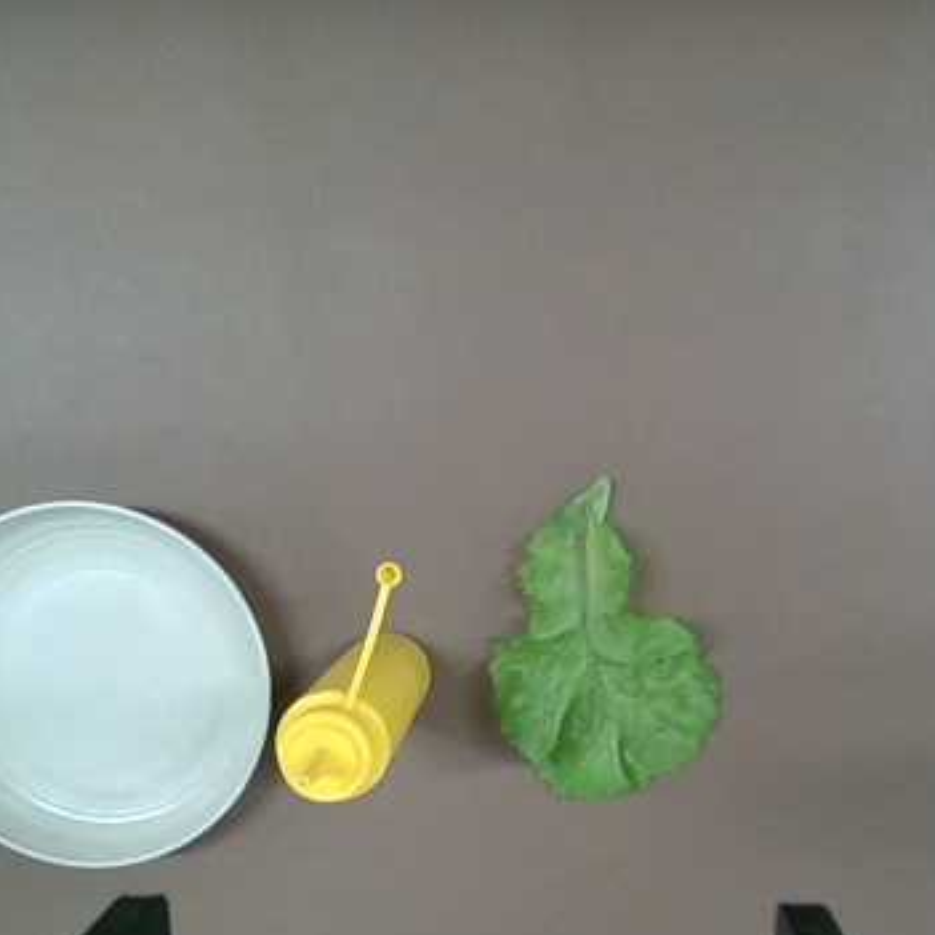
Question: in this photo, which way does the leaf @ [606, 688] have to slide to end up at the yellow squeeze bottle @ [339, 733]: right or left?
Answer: Left.

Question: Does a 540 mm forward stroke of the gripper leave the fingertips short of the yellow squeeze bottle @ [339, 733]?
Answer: No.

